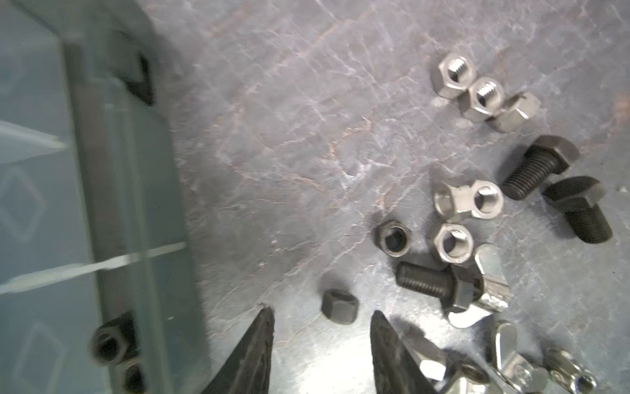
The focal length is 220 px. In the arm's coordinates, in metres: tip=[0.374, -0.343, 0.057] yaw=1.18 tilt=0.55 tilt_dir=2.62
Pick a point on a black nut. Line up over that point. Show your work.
Black nut: at (340, 304)
Where the gripper would land: (314, 283)
Error right in the picture ≈ 0.013 m
Error up in the picture ≈ -0.006 m
Picture right, in the arm's axes = (cos(yaw), sin(yaw)) = (cos(1.18), sin(1.18)) = (0.381, 0.925)
Picture up, in the arm's axes = (-sin(yaw), cos(yaw)) = (-0.925, 0.381)
Move = error right × picture right + error up × picture up = 0.013 × (0.381, 0.925) + (-0.006) × (-0.925, 0.381) = (0.011, 0.010) m
New position = tip + move = (0.374, -0.343) + (0.011, 0.010) = (0.385, -0.333) m
Distance to move = √(0.011² + 0.010²) = 0.015 m
Lined up before the move (within 0.02 m)? 0.015 < 0.02, so yes
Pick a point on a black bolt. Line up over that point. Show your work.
Black bolt: at (552, 152)
Where the gripper would land: (314, 283)
Error right in the picture ≈ 0.146 m
Error up in the picture ≈ 0.077 m
Picture right, in the arm's axes = (cos(yaw), sin(yaw)) = (cos(1.18), sin(1.18)) = (0.381, 0.925)
Picture up, in the arm's axes = (-sin(yaw), cos(yaw)) = (-0.925, 0.381)
Move = error right × picture right + error up × picture up = 0.146 × (0.381, 0.925) + 0.077 × (-0.925, 0.381) = (-0.016, 0.164) m
New position = tip + move = (0.374, -0.343) + (-0.016, 0.164) = (0.358, -0.179) m
Distance to move = √((-0.016)² + 0.164²) = 0.165 m
Lined up before the move (within 0.02 m)? 0.165 ≥ 0.02, so no
